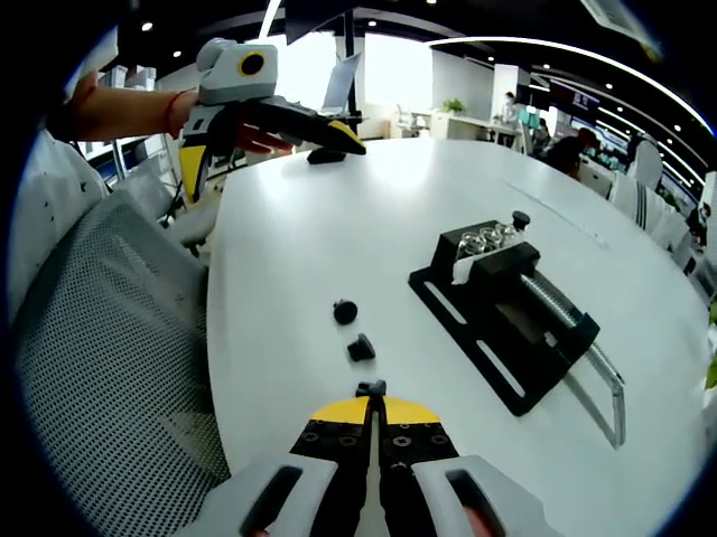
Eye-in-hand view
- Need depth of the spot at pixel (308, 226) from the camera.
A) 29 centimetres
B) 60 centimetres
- A
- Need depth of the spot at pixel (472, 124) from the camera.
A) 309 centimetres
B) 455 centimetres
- A
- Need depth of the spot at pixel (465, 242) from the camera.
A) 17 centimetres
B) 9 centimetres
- A
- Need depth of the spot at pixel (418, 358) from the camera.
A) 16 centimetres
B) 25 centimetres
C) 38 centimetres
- A
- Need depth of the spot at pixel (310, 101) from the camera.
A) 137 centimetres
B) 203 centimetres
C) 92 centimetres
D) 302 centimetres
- D
